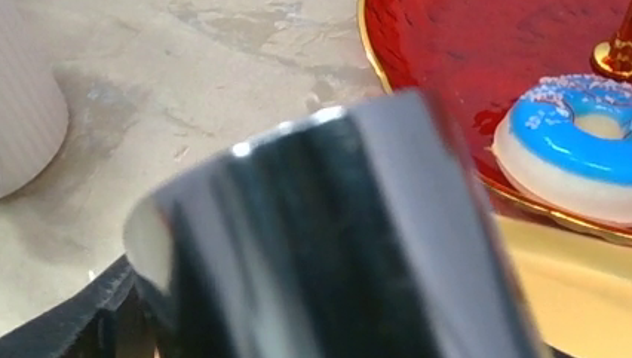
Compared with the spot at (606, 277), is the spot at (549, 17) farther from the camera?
Yes.
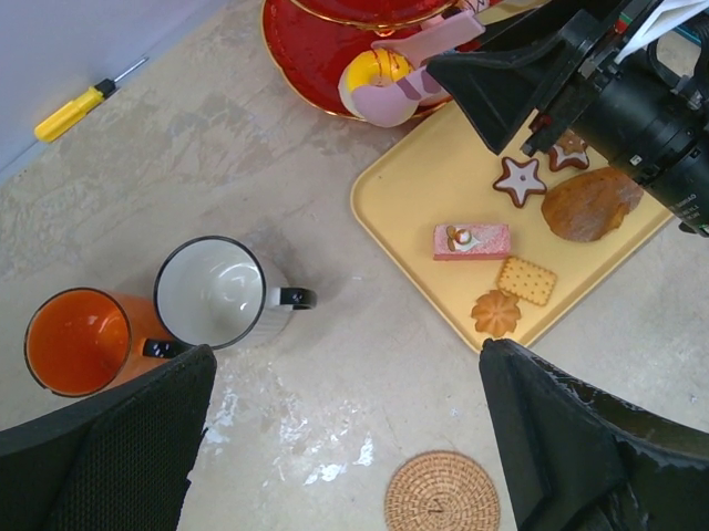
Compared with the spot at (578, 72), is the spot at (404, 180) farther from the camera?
Yes.
